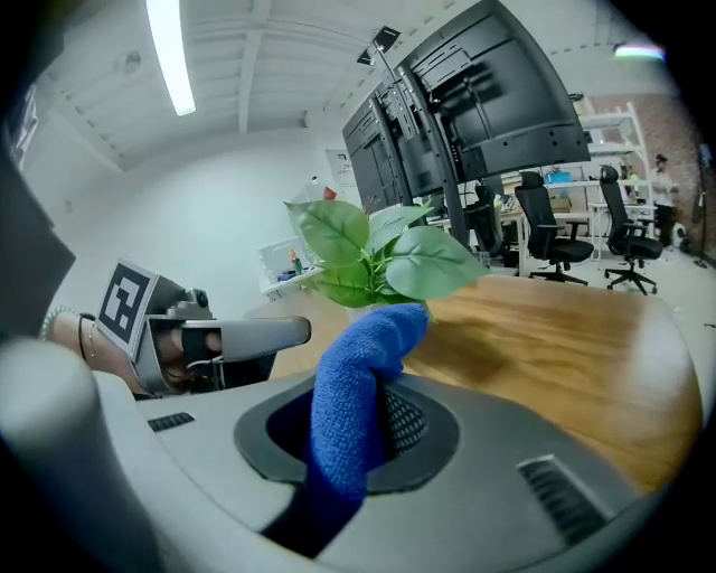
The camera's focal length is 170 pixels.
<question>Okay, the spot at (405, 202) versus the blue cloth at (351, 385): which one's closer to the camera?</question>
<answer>the blue cloth at (351, 385)</answer>
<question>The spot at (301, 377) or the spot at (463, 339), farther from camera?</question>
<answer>the spot at (463, 339)</answer>
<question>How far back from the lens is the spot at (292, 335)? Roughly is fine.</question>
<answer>about 12 cm</answer>
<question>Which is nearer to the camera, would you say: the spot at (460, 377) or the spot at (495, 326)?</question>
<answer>the spot at (460, 377)</answer>
